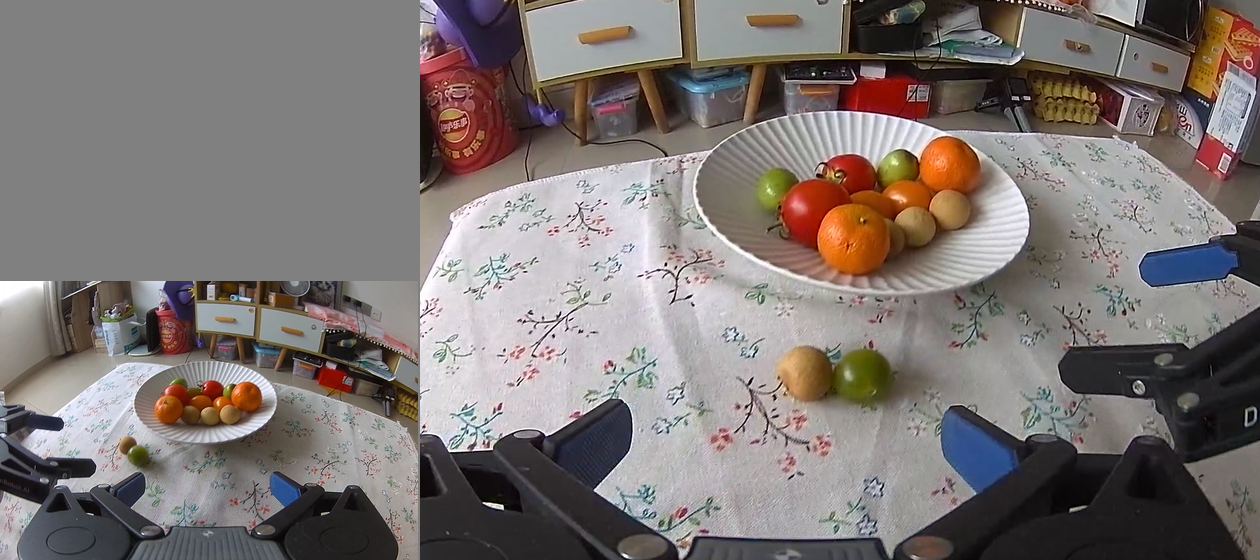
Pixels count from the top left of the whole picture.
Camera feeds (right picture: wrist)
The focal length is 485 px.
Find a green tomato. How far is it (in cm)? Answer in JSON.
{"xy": [864, 375], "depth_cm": 21.1}
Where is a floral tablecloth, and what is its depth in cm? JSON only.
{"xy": [575, 305], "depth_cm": 26.5}
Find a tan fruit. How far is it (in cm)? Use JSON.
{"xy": [805, 372], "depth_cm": 21.2}
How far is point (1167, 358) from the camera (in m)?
0.115
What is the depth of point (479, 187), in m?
0.994
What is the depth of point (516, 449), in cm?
8.3
